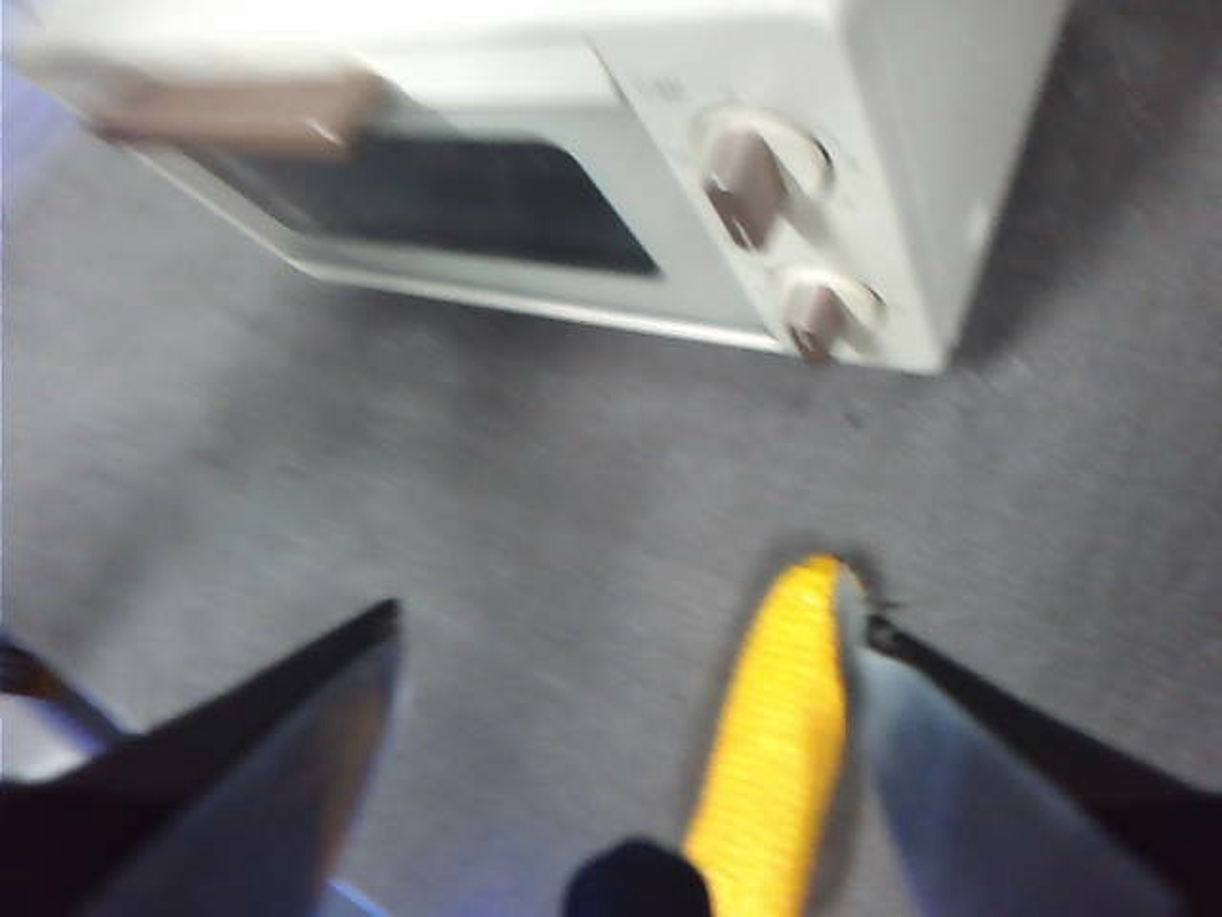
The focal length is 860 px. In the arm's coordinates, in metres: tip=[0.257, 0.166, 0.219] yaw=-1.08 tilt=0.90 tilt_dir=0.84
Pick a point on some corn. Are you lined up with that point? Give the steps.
Corn: pixel (772, 746)
Spot straight below the gripper: (838, 766)
Error right in the image ≈ -0.020 m
Error up in the image ≈ 0.006 m
Image right, in the arm's axes = (cos(yaw), sin(yaw)) = (cos(-1.08), sin(-1.08)) = (0.471, -0.882)
Image up, in the arm's axes = (-sin(yaw), cos(yaw)) = (0.882, 0.471)
Move = error right · image right + error up · image up = -0.020 · (0.471, -0.882) + 0.006 · (0.882, 0.471) = (-0.004, 0.020) m
Goal = tip + move = (0.257, 0.166) + (-0.004, 0.020) = (0.253, 0.186) m
Distance to move = √((-0.004)² + 0.020²) = 0.02040 m
Lined up (within 0.02 m)? 0.02040 ≥ 0.02, so no
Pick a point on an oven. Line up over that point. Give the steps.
Oven: pixel (571, 113)
Spot straight below the gripper: (838, 766)
Error right in the image ≈ -0.031 m
Error up in the image ≈ 0.155 m
Image right, in the arm's axes = (cos(yaw), sin(yaw)) = (cos(-1.08), sin(-1.08)) = (0.471, -0.882)
Image up, in the arm's axes = (-sin(yaw), cos(yaw)) = (0.882, 0.471)
Move = error right · image right + error up · image up = -0.031 · (0.471, -0.882) + 0.155 · (0.882, 0.471) = (0.122, 0.100) m
Goal = tip + move = (0.257, 0.166) + (0.122, 0.100) = (0.379, 0.266) m
Distance to move = √(0.122² + 0.100²) = 0.158 m
Lined up already (within 0.02 m)? 0.158 ≥ 0.02, so no
